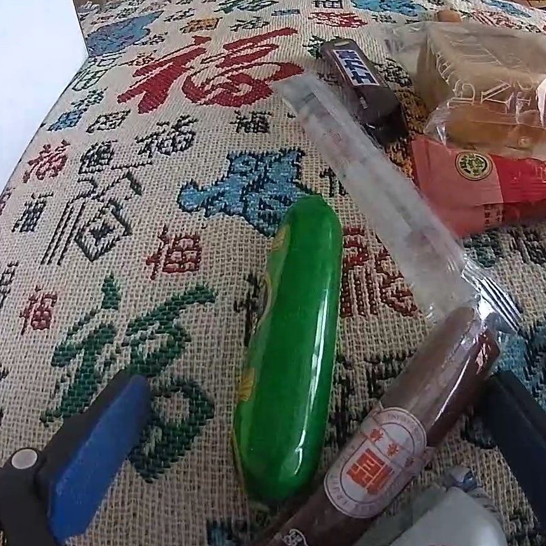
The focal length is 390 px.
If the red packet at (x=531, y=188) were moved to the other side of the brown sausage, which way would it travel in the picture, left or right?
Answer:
left
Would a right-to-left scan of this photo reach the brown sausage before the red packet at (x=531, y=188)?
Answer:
no
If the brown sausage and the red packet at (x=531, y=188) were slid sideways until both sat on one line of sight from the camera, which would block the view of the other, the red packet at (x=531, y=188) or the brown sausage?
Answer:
the brown sausage
